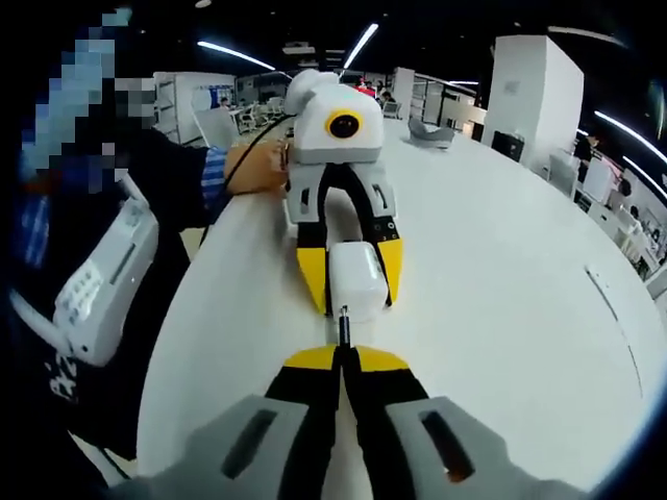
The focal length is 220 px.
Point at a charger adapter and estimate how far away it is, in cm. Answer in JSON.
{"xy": [353, 277], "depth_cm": 14.1}
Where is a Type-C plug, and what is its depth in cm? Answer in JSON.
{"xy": [344, 323], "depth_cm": 12.9}
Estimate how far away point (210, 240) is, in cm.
21.7
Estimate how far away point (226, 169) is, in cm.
27.6
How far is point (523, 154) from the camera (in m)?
1.861
